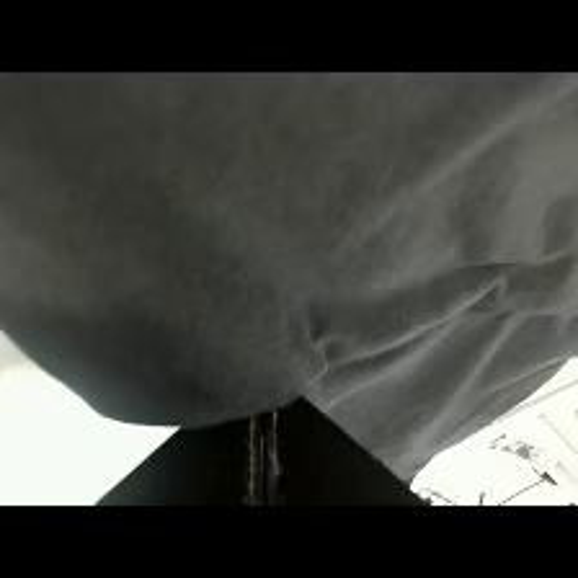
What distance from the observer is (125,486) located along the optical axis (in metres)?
0.117
